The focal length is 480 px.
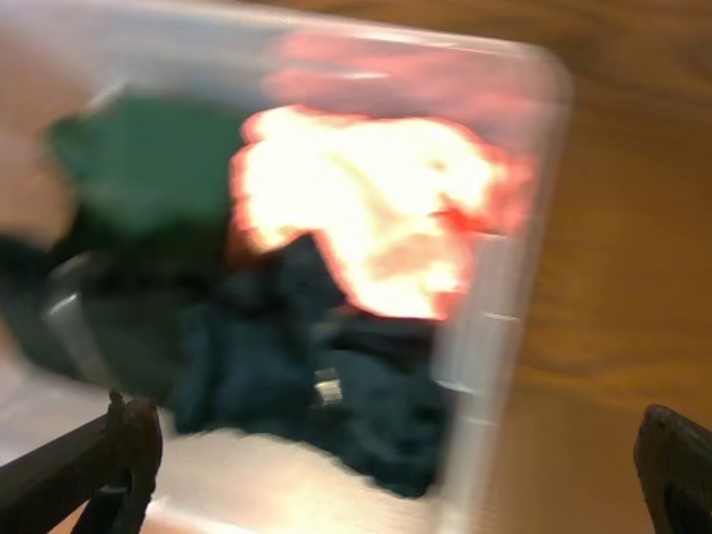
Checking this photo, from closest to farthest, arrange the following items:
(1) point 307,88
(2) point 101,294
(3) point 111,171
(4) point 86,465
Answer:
(4) point 86,465 < (2) point 101,294 < (1) point 307,88 < (3) point 111,171

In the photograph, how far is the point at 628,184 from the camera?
34.1 centimetres

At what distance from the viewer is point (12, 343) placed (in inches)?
12.85

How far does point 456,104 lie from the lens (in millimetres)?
297

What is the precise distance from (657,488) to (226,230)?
32.3 centimetres

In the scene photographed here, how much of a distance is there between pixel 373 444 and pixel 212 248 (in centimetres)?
17.9

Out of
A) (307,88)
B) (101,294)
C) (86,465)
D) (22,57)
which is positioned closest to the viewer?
(86,465)

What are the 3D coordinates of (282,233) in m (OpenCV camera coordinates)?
(-0.050, -0.023, 0.344)

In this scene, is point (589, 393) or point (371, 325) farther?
point (589, 393)

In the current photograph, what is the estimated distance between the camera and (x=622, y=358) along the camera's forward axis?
13.02 inches

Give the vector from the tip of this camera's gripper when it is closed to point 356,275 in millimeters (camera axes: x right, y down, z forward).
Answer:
(-7, -29, 221)

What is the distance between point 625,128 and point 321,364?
28.2 cm

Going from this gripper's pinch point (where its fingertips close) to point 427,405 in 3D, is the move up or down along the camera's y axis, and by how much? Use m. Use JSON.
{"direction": "down", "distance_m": 0.043}

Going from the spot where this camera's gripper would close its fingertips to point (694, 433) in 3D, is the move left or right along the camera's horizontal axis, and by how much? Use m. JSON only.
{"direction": "right", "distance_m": 0.048}

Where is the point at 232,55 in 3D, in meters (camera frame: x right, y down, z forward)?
(-0.076, -0.132, 0.306)

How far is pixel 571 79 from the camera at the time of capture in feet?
1.170

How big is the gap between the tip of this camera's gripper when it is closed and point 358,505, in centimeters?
30.4

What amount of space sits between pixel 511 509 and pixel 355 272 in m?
0.206

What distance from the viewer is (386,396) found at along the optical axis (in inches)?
10.95

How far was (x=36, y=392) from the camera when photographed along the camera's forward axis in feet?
1.246

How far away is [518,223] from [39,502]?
0.335 meters

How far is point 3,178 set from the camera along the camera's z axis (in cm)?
45.9

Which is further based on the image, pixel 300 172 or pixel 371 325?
pixel 300 172

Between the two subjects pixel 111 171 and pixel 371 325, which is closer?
pixel 371 325

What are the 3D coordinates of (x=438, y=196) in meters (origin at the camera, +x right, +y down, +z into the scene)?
(0.056, -0.047, 0.318)

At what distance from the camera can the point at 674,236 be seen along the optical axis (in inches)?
13.00
